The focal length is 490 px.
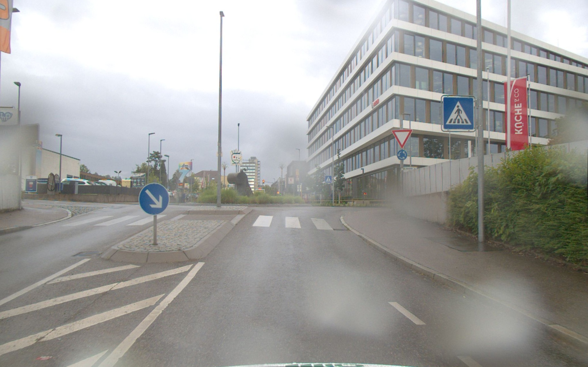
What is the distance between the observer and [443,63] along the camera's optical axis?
11.7 m

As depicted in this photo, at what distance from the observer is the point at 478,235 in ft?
39.2

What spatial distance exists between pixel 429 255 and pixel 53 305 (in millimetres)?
6920

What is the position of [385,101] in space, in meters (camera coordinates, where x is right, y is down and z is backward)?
(2.10, -1.83, -11.99)

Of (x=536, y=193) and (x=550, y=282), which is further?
(x=536, y=193)

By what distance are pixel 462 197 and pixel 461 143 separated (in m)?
63.7

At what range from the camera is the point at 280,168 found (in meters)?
36.5

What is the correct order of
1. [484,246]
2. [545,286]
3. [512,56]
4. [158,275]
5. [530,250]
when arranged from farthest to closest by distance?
[512,56]
[484,246]
[530,250]
[158,275]
[545,286]

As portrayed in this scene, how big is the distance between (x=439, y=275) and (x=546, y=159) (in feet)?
11.8

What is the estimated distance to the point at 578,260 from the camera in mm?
8195

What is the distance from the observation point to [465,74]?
71282mm

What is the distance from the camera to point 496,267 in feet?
27.7

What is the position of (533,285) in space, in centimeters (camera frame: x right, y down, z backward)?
(333, 143, -703)

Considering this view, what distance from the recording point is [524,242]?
10.1 metres

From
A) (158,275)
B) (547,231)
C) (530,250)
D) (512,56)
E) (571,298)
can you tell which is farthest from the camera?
(512,56)

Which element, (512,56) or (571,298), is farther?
(512,56)

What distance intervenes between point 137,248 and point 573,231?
7752 millimetres

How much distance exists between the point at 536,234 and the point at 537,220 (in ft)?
0.91

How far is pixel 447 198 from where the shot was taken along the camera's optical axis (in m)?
14.7

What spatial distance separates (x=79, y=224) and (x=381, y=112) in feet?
23.4

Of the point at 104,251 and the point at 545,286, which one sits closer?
the point at 545,286

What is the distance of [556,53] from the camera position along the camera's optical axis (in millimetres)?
10921

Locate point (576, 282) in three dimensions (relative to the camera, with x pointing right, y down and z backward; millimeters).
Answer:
(4077, 1424, -7271)
